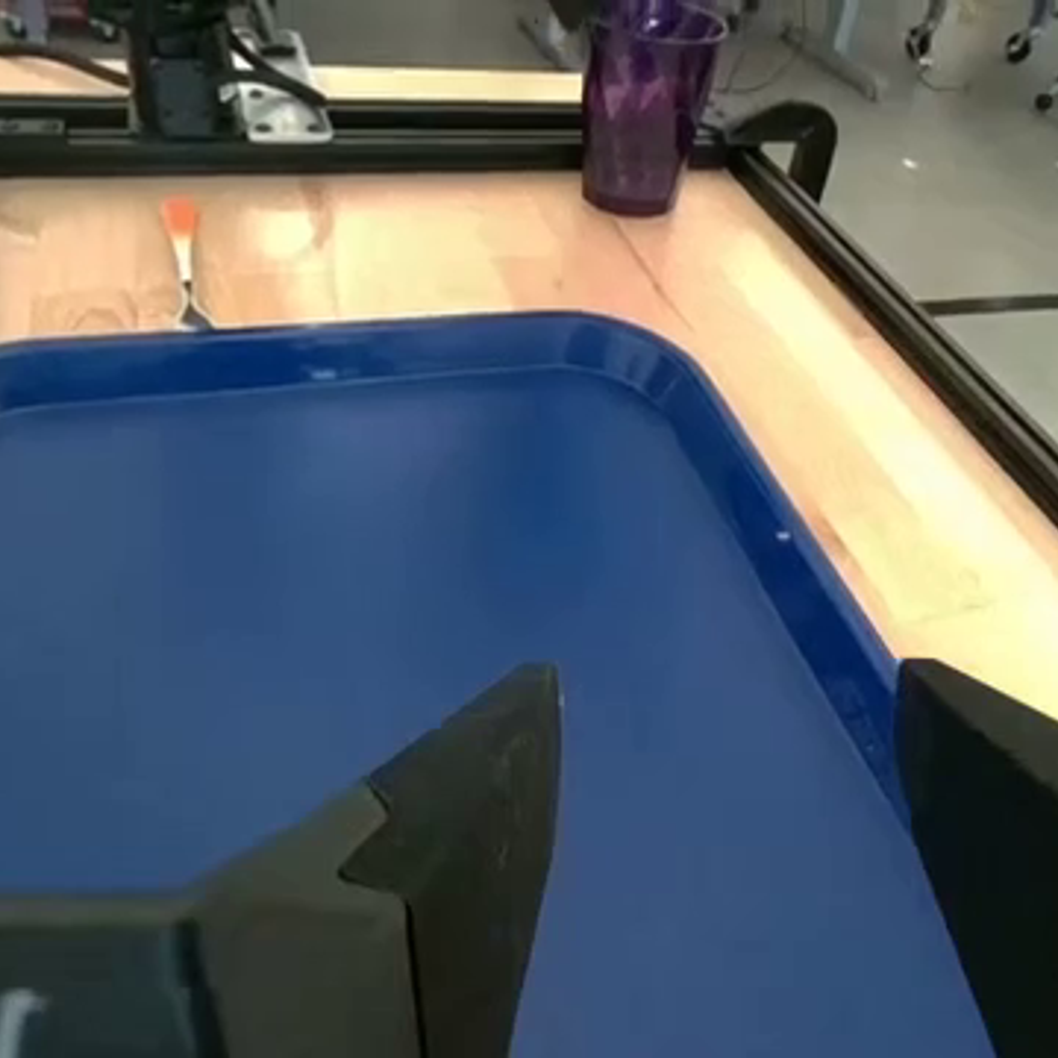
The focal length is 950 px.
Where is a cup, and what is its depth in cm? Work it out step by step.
Pixel: (633, 177)
Opposite edges: (582, 100), (701, 116)
Size in pixels = sqrt((701 - 582)**2 + (116 - 100)**2) = 120 px
Actual size ~ 7.4 cm
Depth = focal length * actual size / size in pixels = 950 * 7.4 / 120 = 58.6 cm
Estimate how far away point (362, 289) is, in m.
0.502
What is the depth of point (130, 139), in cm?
54.4
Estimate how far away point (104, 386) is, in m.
0.413
